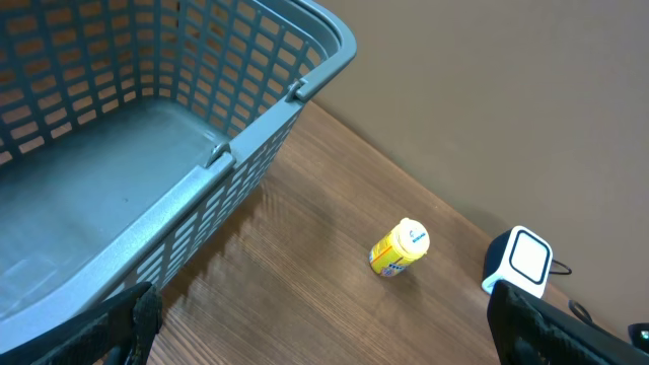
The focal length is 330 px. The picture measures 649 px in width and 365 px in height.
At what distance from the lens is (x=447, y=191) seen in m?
0.71

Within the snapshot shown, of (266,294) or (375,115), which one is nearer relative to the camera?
(266,294)

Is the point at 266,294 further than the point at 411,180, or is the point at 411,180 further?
the point at 411,180

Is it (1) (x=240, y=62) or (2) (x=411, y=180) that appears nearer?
(1) (x=240, y=62)

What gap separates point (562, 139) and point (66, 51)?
0.72m

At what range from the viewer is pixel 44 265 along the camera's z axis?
346 millimetres

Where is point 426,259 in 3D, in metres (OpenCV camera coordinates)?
(0.182, 0.137, 0.590)

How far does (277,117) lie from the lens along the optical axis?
24.9 centimetres

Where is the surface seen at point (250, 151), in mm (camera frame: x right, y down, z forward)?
(-49, -21, 217)

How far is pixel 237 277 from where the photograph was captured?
439mm

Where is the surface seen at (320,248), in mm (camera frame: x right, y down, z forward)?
(-7, 103, 516)

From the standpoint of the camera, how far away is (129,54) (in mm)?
447

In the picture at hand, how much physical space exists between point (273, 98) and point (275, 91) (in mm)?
12

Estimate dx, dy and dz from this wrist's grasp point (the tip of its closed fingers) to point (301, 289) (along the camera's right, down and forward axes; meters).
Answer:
(-0.032, 0.117, 0.369)

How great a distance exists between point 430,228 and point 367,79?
324 mm

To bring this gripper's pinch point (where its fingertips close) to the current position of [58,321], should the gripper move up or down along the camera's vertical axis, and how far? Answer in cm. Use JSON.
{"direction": "down", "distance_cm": 1.8}

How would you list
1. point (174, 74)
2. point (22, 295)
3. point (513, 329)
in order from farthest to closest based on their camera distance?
point (174, 74) → point (22, 295) → point (513, 329)

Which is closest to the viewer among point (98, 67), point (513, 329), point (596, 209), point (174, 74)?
point (513, 329)

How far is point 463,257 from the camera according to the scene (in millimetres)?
629

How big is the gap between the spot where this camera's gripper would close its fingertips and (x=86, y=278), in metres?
0.10

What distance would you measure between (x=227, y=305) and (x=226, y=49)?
1.111 feet

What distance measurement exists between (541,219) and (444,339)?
0.33 meters

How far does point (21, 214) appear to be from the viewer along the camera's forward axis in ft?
1.19

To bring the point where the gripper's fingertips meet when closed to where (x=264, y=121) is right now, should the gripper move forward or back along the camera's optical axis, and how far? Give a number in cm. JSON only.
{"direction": "forward", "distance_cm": 14.4}

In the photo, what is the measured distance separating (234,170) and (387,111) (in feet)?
1.75

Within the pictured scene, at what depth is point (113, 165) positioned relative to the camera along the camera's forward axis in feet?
1.44

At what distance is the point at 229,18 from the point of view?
419mm
